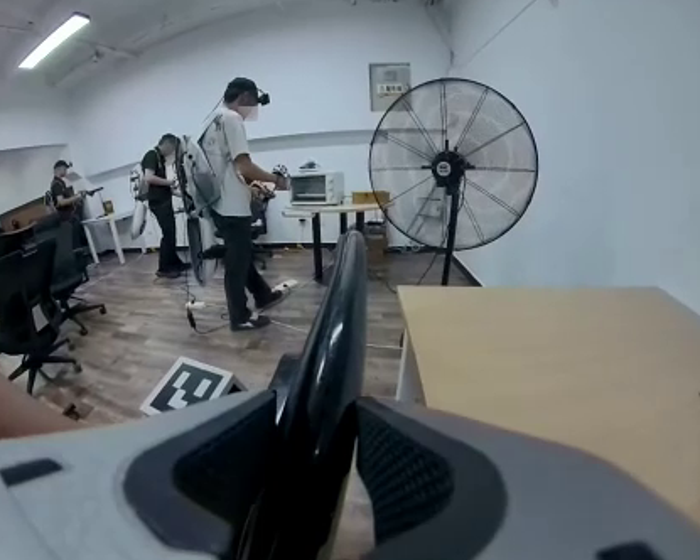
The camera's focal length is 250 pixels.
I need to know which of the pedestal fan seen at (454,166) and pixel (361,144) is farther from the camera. pixel (361,144)
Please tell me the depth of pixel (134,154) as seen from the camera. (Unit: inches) roughly 109.3 in
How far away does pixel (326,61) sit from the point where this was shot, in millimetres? roughly 2417 mm
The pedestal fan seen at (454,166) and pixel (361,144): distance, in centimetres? roughly 217.4 cm
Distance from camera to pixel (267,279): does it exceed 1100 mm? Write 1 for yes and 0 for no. 1
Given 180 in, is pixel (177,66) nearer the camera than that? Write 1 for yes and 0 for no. 1
